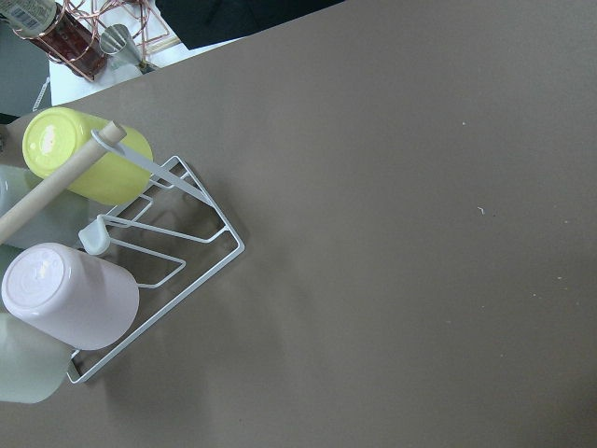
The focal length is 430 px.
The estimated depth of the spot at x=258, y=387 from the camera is 0.41 m.
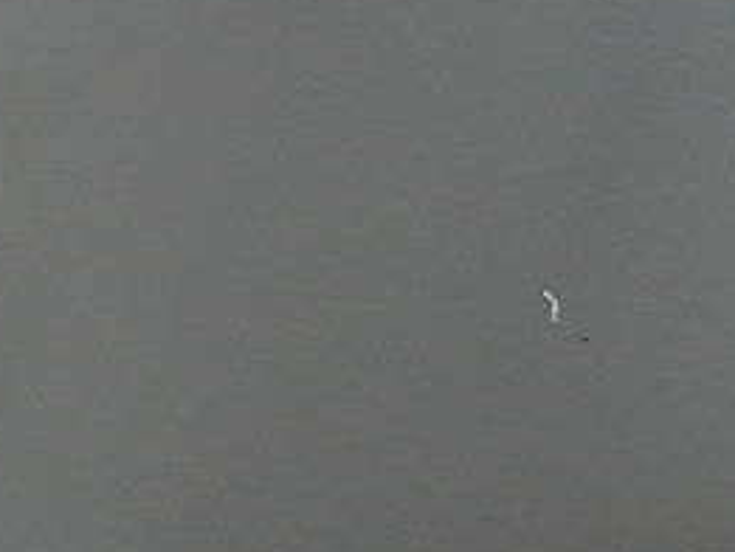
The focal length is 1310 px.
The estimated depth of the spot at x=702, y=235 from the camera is 0.35 m.
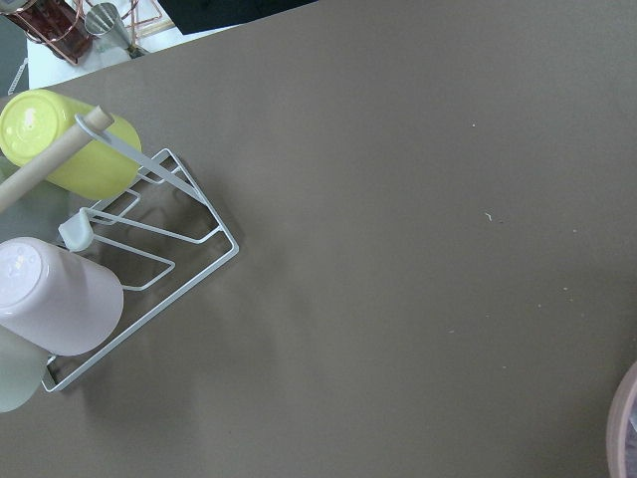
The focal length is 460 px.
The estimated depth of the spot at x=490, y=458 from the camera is 0.37 m.
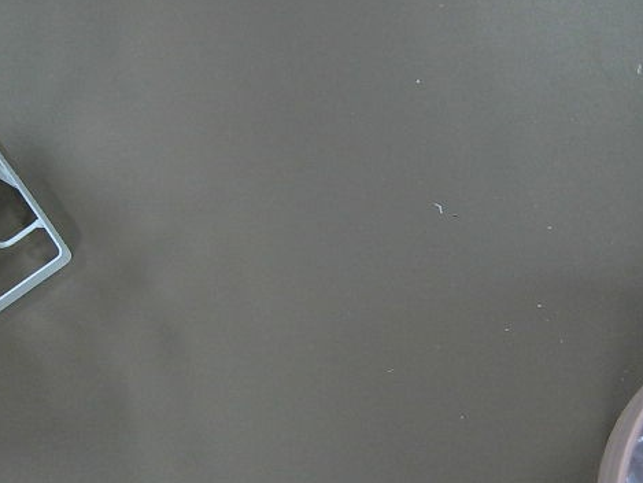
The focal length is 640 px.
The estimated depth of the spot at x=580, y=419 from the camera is 0.37 m.
